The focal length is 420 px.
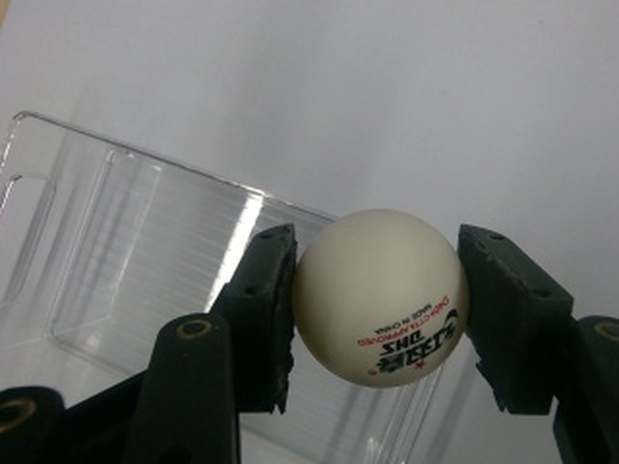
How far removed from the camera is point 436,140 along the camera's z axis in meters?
0.268

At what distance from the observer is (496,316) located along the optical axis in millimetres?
79

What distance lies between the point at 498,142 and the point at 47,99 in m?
0.330

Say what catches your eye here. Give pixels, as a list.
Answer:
- white ping-pong ball (378,296)

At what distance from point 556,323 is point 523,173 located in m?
0.218

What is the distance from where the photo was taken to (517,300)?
71mm

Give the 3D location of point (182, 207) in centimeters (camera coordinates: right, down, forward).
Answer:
(-8.9, -1.7, 30.5)

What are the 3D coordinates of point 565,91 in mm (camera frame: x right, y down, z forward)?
(161, -88, 251)

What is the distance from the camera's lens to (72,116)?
0.328 meters

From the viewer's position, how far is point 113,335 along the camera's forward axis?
1.039ft

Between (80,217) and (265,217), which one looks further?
(80,217)

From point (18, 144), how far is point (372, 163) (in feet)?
0.896

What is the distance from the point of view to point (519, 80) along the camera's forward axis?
0.843ft

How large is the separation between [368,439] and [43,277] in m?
0.267

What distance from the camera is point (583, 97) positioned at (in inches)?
9.79

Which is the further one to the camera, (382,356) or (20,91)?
(20,91)

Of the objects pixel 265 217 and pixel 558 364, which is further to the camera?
pixel 265 217

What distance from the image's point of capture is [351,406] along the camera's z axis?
277 millimetres
